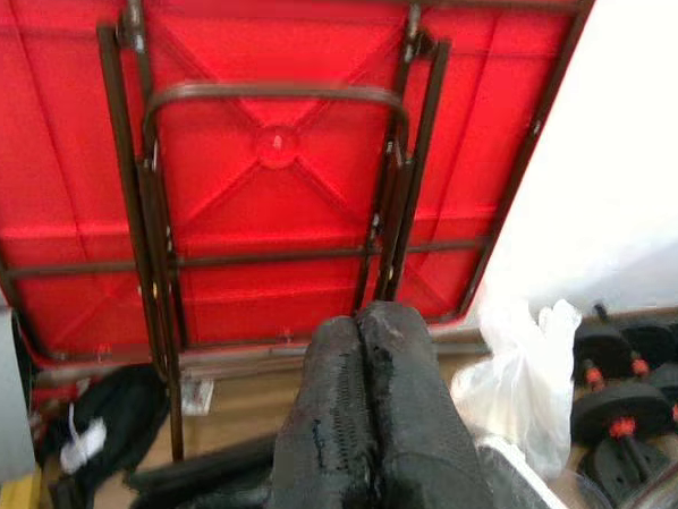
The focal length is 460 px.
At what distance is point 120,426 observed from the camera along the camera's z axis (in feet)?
2.937

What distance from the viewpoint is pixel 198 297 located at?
32.08 inches

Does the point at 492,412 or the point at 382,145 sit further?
the point at 492,412

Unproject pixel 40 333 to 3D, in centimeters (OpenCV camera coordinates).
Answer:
(-52.2, 13.9, 78.9)

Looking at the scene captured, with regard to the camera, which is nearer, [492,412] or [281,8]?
[281,8]

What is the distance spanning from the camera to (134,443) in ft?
2.979

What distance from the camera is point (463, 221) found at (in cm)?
86.9

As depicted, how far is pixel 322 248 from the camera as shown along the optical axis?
81.3 cm

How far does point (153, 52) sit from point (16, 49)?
5.85 inches

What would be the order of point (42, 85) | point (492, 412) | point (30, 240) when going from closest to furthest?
point (42, 85), point (30, 240), point (492, 412)

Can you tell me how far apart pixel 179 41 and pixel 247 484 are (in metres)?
0.592

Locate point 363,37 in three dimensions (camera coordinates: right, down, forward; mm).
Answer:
(33, -289, 606)

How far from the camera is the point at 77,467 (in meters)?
0.859

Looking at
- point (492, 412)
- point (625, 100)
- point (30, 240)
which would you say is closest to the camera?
point (30, 240)

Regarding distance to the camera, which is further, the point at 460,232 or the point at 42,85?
the point at 460,232

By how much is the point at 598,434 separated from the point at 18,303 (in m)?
1.165

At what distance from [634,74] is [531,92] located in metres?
0.267

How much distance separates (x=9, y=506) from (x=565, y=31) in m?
1.193

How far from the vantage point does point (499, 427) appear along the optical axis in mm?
982

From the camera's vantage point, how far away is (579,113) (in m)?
0.865

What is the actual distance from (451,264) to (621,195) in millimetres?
454

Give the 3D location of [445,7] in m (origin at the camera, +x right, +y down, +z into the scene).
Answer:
(0.143, -0.333, 0.611)

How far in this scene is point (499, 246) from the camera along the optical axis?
1036 mm
